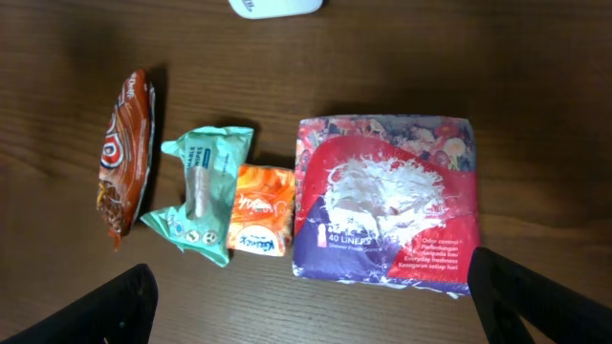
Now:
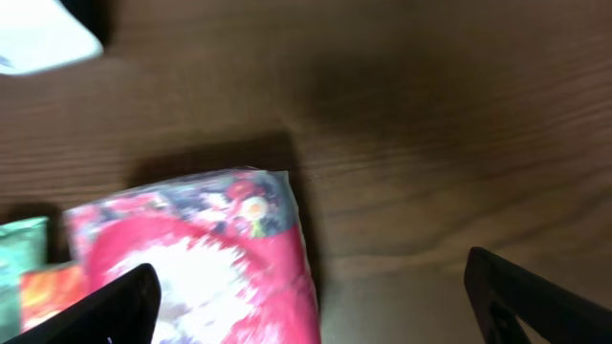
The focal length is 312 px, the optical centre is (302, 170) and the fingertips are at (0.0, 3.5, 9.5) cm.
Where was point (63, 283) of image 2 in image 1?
[268, 179]
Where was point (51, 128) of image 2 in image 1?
[264, 63]
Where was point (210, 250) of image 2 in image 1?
[415, 171]
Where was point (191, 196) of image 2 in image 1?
[403, 128]
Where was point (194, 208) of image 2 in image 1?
[404, 137]
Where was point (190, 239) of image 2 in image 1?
[398, 160]
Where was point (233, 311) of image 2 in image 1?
[424, 221]
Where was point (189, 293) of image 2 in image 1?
[391, 200]
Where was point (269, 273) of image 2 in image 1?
[459, 199]
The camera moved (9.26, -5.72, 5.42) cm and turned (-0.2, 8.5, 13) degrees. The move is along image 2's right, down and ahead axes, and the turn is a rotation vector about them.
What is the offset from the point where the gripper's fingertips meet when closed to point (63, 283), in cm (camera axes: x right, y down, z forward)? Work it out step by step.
Same point in image 1: (268, 179)
Lens distortion: small
Without the rotation = (268, 179) rotated by (0.2, -8.5, -13) degrees = (223, 191)
Parallax in x = 223 - 63 = 160 px
Pixels from centre = 223 - 302 = -79 px
Depth = (focal length * move right - pixels from centre * move ahead) / parallax = (312 * 9.26 - (-79) * 5.42) / 160 = (2889.12 - (-428.18)) / 160 = 3317.3 / 160 = 20.7 cm
Right of the camera ≈ -16.1 cm
Down from the camera ≈ 7.7 cm
From the fingertips = (right, down, depth) - fingertips = (-16.1, 7.7, 20.7) - (0.0, 3.5, 9.5) = (-16.1, 4.2, 11.2) cm
Is that point where the fingertips would close? no
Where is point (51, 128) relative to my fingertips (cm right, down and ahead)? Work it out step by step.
Same point in image 1: (264, 63)
Lens distortion: small
Without the rotation = (264, 63) rotated by (0.2, -8.5, -13) degrees = (192, 75)
Parallax in x = 192 - 51 = 141 px
Pixels from centre = 192 - 302 = -110 px
Depth = (focal length * move right - pixels from centre * move ahead) / parallax = (312 * 9.26 - (-110) * 5.42) / 141 = (2889.12 - (-596.2)) / 141 = 3485.32 / 141 = 24.7 cm
Right of the camera ≈ -20.2 cm
Down from the camera ≈ -3.4 cm
From the fingertips = (right, down, depth) - fingertips = (-20.2, -3.4, 24.7) - (0.0, 3.5, 9.5) = (-20.2, -6.9, 15.2) cm
Is that point where the fingertips would close? no
